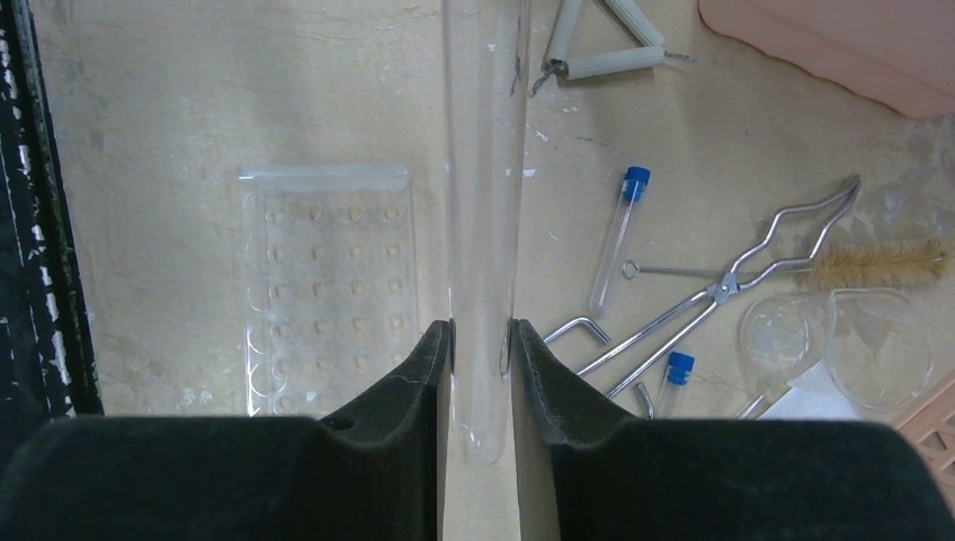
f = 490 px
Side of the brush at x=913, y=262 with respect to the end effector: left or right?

right

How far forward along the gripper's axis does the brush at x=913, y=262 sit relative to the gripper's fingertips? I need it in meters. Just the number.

0.12

